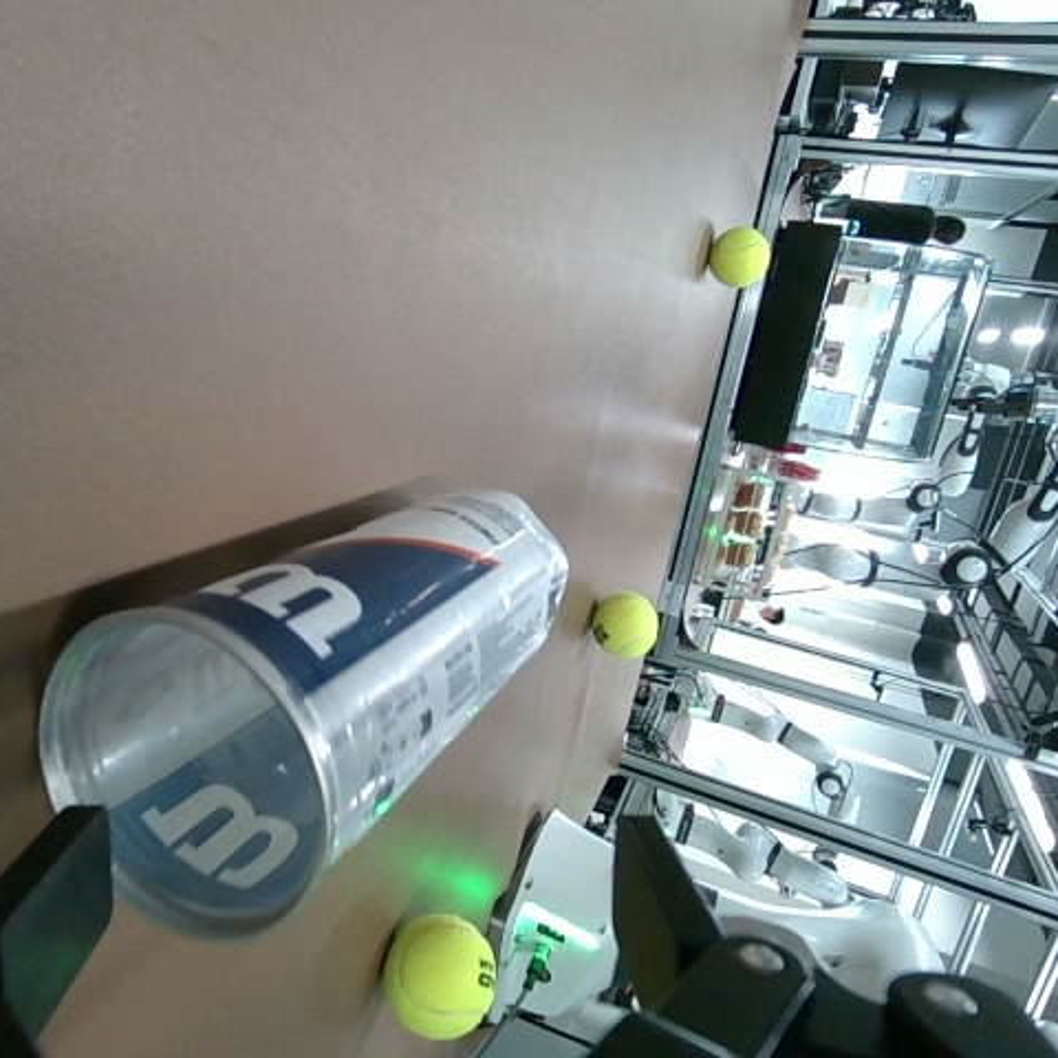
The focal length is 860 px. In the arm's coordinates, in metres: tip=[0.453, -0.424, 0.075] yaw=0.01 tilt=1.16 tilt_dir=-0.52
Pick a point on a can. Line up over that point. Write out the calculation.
Can: pixel (250, 717)
Spot straight below the gripper: (78, 740)
Error right in the image ≈ 0.024 m
Error up in the image ≈ -0.001 m
Image right, in the arm's axes = (cos(yaw), sin(yaw)) = (cos(0.01), sin(0.01)) = (1.000, 0.010)
Image up, in the arm's axes = (-sin(yaw), cos(yaw)) = (-0.010, 1.000)
Move = error right · image right + error up · image up = 0.024 · (1.000, 0.010) + (-0.001) · (-0.010, 1.000) = (0.024, -0.001) m
Target = tip + move = (0.453, -0.424) + (0.024, -0.001) = (0.477, -0.425) m
Distance to move = √(0.024² + (-0.001)²) = 0.024 m
Already lined up (within 0.02 m)? 0.024 ≥ 0.02, so no
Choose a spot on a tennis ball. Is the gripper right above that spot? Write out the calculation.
Tennis ball: pixel (441, 970)
Spot straight below the gripper: (78, 740)
Error right in the image ≈ 0.161 m
Error up in the image ≈ -0.325 m
Image right, in the arm's axes = (cos(yaw), sin(yaw)) = (cos(0.01), sin(0.01)) = (1.000, 0.010)
Image up, in the arm's axes = (-sin(yaw), cos(yaw)) = (-0.010, 1.000)
Move = error right · image right + error up · image up = 0.161 · (1.000, 0.010) + (-0.325) · (-0.010, 1.000) = (0.164, -0.323) m
Target = tip + move = (0.453, -0.424) + (0.164, -0.323) = (0.617, -0.747) m
Distance to move = √(0.164² + (-0.323)²) = 0.362 m
Lined up (within 0.02 m)? 0.362 ≥ 0.02, so no
